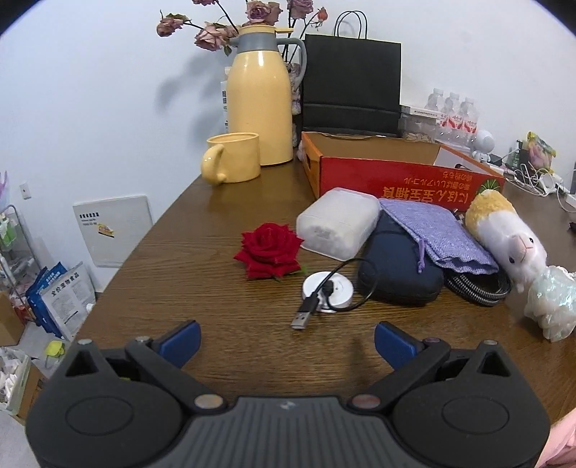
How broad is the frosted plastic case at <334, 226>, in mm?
around 69 mm
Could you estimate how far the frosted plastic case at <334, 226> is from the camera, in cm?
around 24.2 cm
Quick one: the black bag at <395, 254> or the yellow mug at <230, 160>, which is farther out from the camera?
the yellow mug
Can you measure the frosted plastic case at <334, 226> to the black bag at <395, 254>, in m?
around 0.061 m
